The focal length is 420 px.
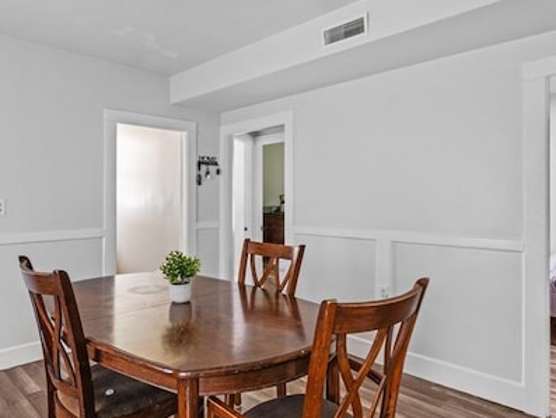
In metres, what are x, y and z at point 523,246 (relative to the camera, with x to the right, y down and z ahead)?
(1.45, 0.22, 2.53)

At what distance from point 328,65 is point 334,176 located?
0.92 meters

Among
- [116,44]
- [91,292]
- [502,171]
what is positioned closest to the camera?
[91,292]

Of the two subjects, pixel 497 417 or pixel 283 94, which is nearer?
pixel 497 417

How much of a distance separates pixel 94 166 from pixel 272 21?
1908 millimetres

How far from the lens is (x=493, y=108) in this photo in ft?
8.70

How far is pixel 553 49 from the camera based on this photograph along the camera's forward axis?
2.42m

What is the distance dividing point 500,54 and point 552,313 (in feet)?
7.92

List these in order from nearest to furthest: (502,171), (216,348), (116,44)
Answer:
1. (216,348)
2. (502,171)
3. (116,44)

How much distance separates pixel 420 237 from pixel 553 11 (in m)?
1.50

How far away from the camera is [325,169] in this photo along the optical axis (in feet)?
11.7

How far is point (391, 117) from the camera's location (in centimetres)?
314

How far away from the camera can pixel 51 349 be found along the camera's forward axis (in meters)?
1.62

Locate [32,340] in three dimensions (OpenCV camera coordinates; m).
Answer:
(-1.92, 1.02, 3.19)

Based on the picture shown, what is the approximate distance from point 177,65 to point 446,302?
9.62 feet

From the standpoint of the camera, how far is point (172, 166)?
449 centimetres

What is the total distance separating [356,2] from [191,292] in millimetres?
1990

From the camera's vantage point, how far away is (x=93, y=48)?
10.9 ft

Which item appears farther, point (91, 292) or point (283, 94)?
point (283, 94)

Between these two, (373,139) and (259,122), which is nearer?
(373,139)

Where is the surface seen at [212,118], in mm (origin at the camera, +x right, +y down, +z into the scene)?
(-714, -971, 4475)

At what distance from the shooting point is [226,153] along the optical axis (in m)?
4.55

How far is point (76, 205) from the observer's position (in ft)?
11.2
